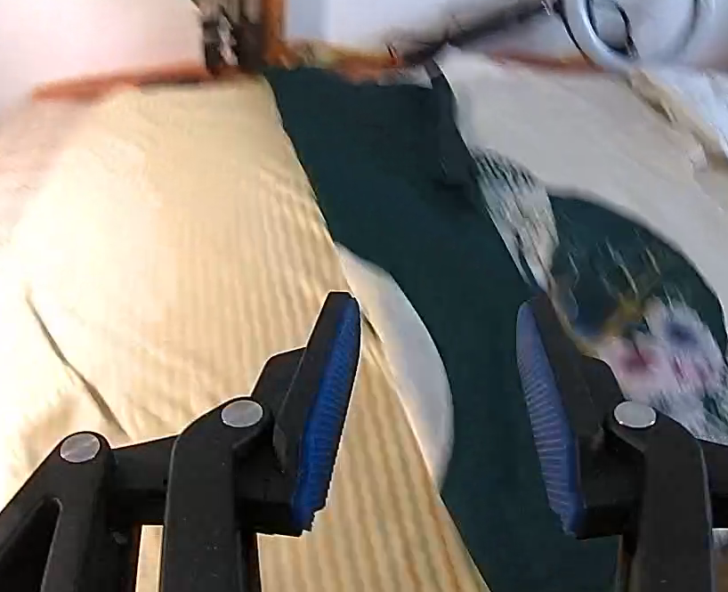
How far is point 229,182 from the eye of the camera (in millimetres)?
447

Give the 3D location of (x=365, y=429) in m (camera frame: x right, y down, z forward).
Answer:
(-0.001, 0.073, 0.296)

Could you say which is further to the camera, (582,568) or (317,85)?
(317,85)

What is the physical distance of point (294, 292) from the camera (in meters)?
0.365

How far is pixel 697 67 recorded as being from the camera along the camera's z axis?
727 millimetres

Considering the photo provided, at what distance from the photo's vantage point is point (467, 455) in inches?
10.97

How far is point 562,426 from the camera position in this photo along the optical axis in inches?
3.12

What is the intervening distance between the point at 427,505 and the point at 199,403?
0.135m

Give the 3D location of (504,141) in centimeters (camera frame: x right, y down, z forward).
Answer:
(13.5, -14.7, 50.5)

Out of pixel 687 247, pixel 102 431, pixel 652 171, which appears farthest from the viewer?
pixel 652 171

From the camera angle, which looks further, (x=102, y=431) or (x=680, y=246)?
(x=680, y=246)

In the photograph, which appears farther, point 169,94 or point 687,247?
point 169,94

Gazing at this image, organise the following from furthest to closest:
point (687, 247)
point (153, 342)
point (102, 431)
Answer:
point (687, 247)
point (153, 342)
point (102, 431)

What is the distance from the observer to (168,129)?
0.506 m

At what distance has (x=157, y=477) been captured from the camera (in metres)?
0.077

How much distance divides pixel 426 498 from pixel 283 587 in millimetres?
85

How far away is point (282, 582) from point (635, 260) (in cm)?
33.3

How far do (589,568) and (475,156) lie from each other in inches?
14.32

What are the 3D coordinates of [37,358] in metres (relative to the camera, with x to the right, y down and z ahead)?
(-0.211, 0.051, 0.312)

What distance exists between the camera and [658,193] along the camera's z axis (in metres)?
0.452

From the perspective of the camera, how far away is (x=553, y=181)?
1.509 ft

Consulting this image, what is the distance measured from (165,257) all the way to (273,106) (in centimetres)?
23.7

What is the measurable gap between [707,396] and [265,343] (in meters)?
0.277
